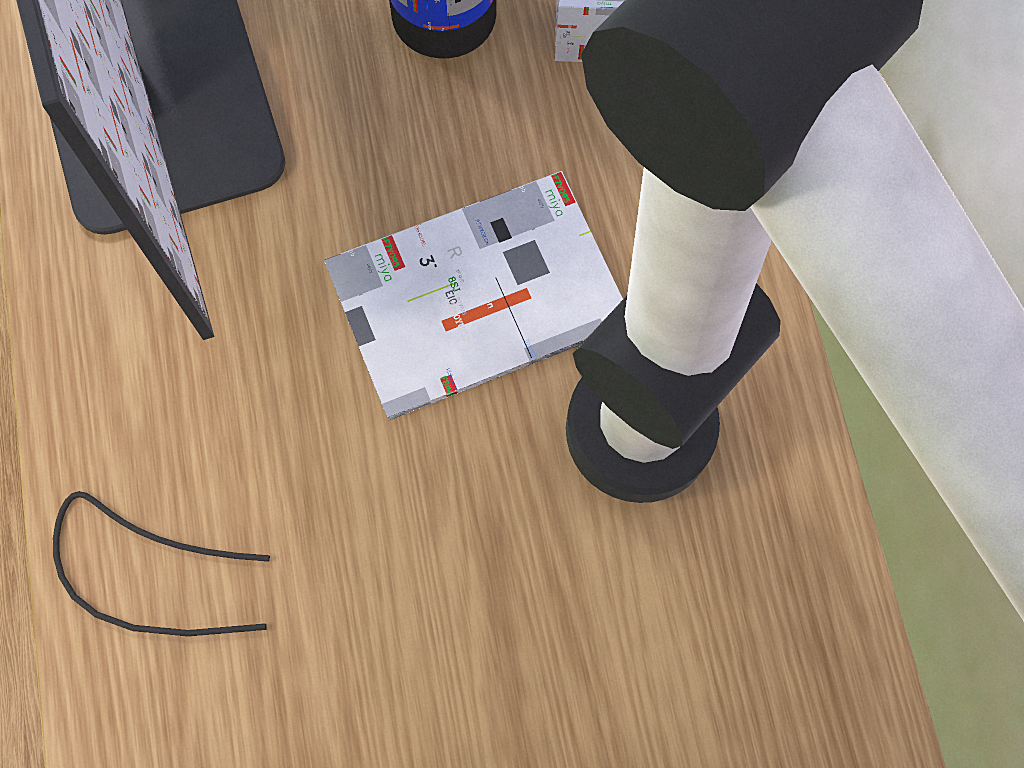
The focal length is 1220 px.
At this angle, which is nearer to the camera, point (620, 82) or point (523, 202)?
point (620, 82)

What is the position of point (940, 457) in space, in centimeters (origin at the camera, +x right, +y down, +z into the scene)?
(16.6, 2.8, 47.4)

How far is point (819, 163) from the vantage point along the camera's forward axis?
1.404 ft

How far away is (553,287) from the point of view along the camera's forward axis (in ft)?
3.089

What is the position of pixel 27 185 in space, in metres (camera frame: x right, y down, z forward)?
(-0.385, -0.158, 0.972)

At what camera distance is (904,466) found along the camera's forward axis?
1318 millimetres

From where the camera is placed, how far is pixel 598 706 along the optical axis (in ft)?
2.814

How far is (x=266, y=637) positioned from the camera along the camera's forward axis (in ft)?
2.851

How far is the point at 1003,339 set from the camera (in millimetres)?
450

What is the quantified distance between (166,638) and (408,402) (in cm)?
24.1

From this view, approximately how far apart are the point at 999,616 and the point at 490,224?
0.619 metres

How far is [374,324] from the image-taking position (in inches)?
36.64

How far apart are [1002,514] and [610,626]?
43.7cm

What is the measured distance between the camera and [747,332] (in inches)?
27.54

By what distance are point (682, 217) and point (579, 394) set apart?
378 millimetres

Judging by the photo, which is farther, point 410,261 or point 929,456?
point 410,261

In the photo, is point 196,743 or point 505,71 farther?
point 505,71

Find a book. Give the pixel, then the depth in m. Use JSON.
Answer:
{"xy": [474, 293], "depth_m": 0.939}
